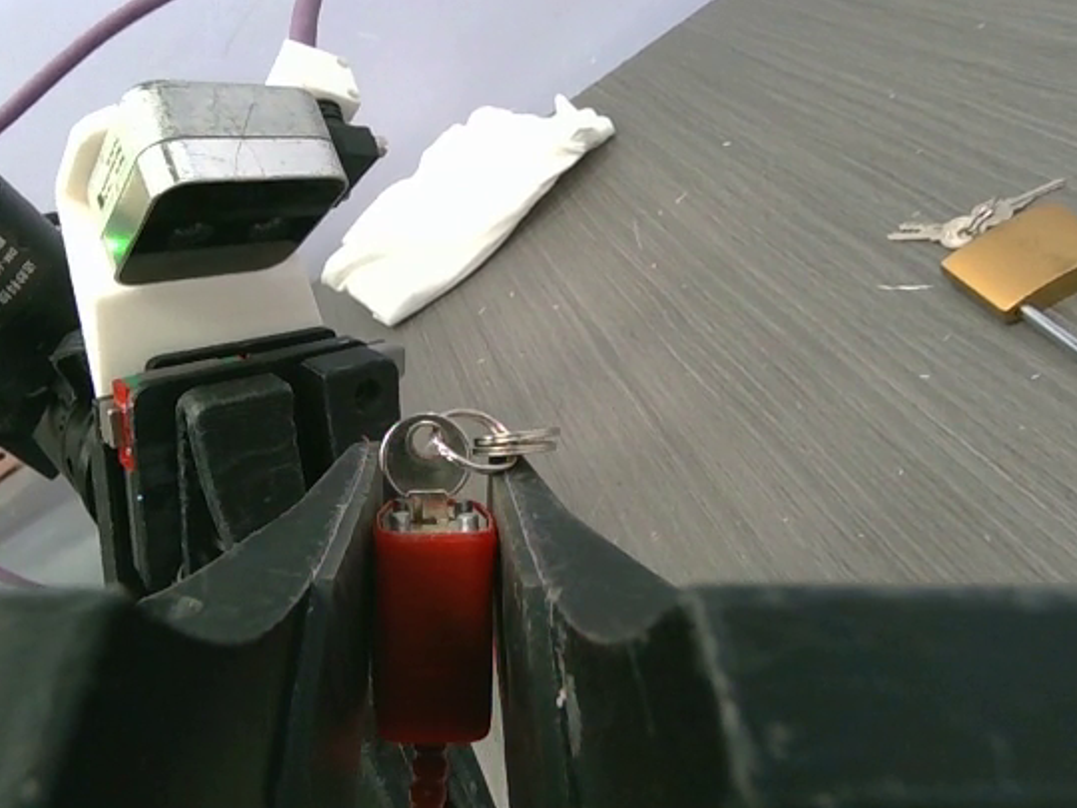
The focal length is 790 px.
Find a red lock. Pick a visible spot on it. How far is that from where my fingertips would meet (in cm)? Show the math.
Where the fingertips would meet: at (434, 462), depth ≈ 14.9 cm
Red lock: at (437, 547), depth ≈ 11.3 cm
Forward = object depth - fingertip depth = 11.3 - 14.9 = -3.6 cm
Right of the fingertips ≈ 0.1 cm
Down from the fingertips ≈ 0.8 cm
Straight-line distance = √(forward² + right² + down²) = √((-3.6)² + 0.1² + 0.8²) = 3.7 cm
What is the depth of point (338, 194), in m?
0.165
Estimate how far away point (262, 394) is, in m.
0.165
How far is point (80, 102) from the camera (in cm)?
71.9
